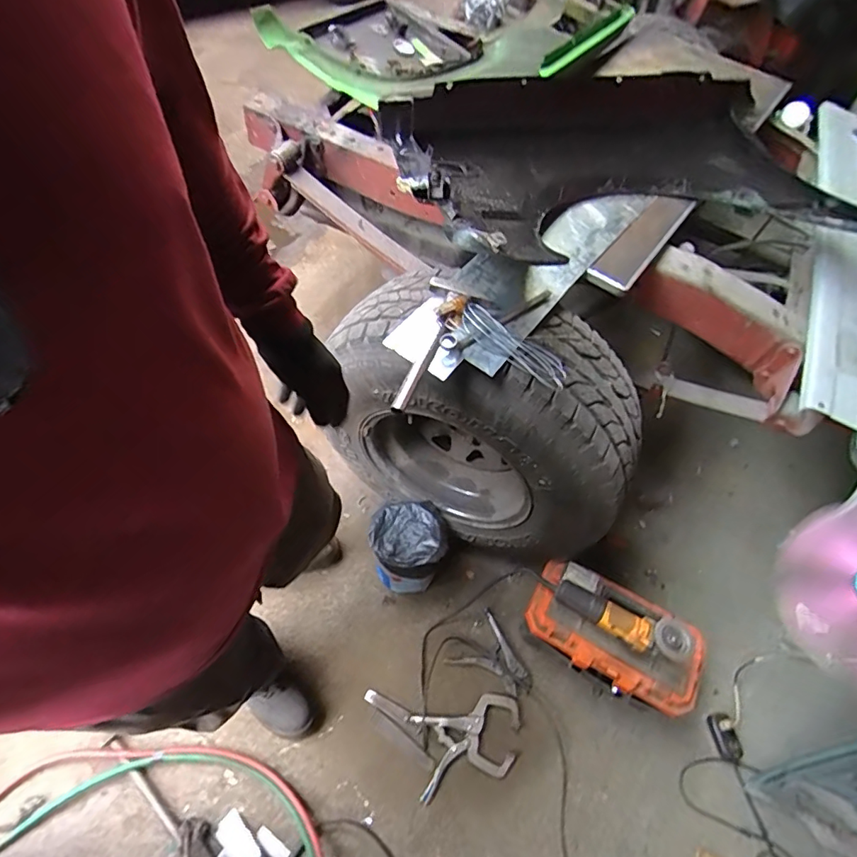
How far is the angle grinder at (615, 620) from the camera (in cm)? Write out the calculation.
Endpoints: (555, 596), (692, 648)
Real size ≈ 31.1 cm
Size in pixels = √((692 − 555)² + (648 − 596)²) = 147 px
Focal length ≈ 500 px
Depth = focal length × real size ÷ size in pixels = 500 × 31.1 ÷ 147 = 105.8 cm
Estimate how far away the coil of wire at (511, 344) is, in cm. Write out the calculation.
Endpoints: (462, 314), (565, 383)
Real size ≈ 20.3 cm
Size in pixels = √((565 − 462)² + (383 − 314)²) = 124 px
Depth = focal length × real size ÷ size in pixels = 500 × 20.3 ÷ 124 = 81.9 cm
